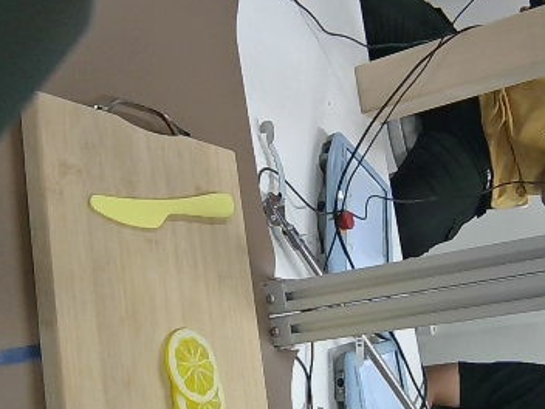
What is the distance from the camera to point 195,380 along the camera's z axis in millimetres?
551

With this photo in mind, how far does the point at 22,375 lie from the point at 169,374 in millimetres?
117

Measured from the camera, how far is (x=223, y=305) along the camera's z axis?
62.2cm

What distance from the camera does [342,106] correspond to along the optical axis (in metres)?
1.284

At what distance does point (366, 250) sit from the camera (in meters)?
1.158

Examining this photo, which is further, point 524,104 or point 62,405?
point 524,104

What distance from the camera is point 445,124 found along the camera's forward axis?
1.708m

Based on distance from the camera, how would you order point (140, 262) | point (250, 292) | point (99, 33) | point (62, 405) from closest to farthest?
point (62, 405) < point (140, 262) < point (99, 33) < point (250, 292)

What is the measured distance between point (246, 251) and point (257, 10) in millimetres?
516

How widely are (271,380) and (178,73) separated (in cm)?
30.0

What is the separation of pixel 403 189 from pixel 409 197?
0.075 feet

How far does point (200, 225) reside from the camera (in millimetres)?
618

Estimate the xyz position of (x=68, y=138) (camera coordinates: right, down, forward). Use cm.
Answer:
(-14.0, -4.5, 50.8)

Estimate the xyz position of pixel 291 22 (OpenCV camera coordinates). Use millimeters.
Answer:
(32, -290, 1166)

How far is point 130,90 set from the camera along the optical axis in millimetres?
608

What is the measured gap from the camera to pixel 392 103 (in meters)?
1.345

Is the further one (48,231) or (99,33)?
(99,33)

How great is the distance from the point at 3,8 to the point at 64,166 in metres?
0.427

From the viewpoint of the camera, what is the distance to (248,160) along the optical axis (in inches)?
29.32

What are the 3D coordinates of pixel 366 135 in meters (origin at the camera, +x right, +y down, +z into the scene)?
(0.178, -0.131, 1.362)

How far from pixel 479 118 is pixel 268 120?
81.4cm

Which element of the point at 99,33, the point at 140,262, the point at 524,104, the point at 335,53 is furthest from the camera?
the point at 524,104

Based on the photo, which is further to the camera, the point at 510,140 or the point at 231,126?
the point at 510,140
